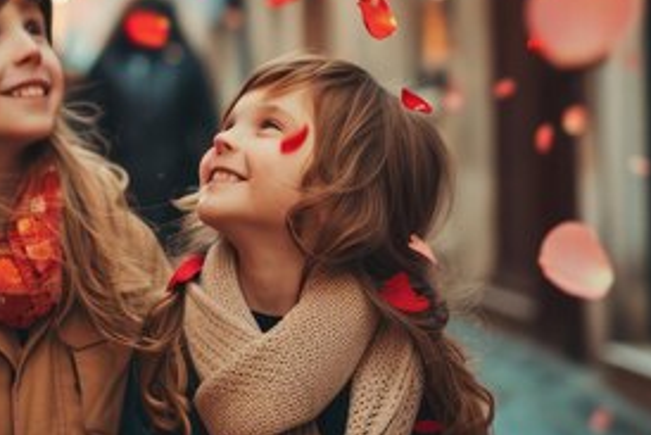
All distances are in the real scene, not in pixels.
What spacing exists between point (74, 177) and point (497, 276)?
7220 mm

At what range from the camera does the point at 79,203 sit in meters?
2.24

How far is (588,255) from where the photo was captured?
5.22 m

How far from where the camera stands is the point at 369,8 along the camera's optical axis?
243 centimetres

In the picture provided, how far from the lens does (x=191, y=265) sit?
7.07ft

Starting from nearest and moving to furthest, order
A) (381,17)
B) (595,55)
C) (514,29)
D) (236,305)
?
(236,305), (381,17), (595,55), (514,29)

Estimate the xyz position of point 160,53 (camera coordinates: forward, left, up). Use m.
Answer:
(5.20, 0.63, 0.62)

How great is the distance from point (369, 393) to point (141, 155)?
10.6 ft

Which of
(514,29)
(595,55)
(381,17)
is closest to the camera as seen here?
(381,17)

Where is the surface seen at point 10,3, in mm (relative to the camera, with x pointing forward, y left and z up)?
(2167, 506, 344)

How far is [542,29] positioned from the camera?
8.29m

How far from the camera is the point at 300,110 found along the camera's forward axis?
2064mm

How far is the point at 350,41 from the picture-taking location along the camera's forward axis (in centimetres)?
1407

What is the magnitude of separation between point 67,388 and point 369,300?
1.54 feet

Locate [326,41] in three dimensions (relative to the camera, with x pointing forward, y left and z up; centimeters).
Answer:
(1565, -2, 200)

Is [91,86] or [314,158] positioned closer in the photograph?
[314,158]

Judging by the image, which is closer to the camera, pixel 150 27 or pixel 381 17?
pixel 381 17

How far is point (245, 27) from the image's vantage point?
73.5 feet

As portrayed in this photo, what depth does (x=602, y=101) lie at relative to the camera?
7.25 meters

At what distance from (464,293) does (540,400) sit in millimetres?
4615

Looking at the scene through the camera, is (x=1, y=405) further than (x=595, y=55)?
No

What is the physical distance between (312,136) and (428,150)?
23cm

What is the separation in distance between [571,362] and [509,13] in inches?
96.0
